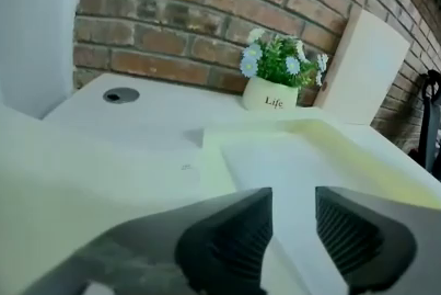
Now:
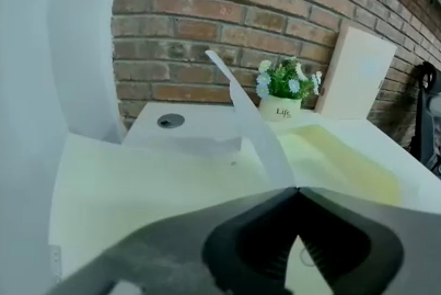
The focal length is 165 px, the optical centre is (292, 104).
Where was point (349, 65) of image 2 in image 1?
[359, 56]
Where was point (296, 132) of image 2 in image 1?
[289, 127]
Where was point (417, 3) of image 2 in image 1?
[427, 7]
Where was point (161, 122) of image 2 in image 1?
[108, 95]
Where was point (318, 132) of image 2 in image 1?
[321, 127]
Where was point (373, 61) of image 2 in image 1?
[386, 55]
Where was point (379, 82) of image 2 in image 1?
[388, 83]
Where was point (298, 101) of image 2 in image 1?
[295, 90]
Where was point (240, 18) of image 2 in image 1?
out of view
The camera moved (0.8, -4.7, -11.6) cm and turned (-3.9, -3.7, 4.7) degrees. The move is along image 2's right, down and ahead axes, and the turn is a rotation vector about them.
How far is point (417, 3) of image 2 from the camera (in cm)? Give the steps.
In image 1: (427, 7)
Lens distortion: too large to triangulate
Depth ≈ 60.9 cm
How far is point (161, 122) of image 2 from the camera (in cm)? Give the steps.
In image 1: (108, 95)
Lens distortion: too large to triangulate
Depth ≈ 33.4 cm
